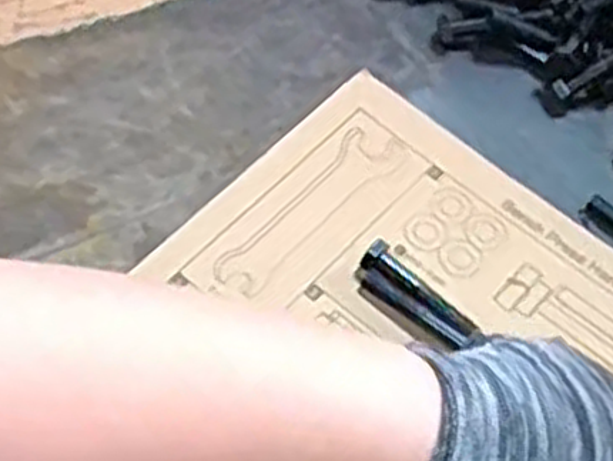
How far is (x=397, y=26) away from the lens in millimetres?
566

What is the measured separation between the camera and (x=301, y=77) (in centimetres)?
53.4

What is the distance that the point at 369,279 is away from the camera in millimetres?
457

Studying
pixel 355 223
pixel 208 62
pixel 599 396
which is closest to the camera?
pixel 599 396

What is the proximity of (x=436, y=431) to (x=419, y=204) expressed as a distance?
0.190 m

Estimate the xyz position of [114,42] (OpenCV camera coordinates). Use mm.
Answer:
(-103, -101, 541)

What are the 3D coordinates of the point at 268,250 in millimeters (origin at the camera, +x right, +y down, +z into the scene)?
(-17, 9, 465)

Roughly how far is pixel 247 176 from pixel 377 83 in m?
0.090

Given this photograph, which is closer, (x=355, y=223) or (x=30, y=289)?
(x=30, y=289)

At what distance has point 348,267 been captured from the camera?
18.25 inches

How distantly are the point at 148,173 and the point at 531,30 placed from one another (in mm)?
219

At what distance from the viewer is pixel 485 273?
0.472 metres

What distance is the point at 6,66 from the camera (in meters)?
0.523

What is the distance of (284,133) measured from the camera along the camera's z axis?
0.509 meters

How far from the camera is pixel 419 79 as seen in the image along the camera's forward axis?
545 millimetres

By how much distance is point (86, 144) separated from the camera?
50.1 centimetres

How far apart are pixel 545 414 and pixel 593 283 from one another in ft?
0.509

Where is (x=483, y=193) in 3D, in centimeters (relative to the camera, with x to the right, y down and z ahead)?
(8.7, -1.8, 50.0)

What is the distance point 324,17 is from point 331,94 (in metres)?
0.064

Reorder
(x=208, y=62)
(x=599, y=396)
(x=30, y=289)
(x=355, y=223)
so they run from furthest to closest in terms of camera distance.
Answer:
(x=208, y=62), (x=355, y=223), (x=599, y=396), (x=30, y=289)

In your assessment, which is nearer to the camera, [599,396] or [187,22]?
[599,396]

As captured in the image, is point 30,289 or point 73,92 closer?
point 30,289

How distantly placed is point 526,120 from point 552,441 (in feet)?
0.802
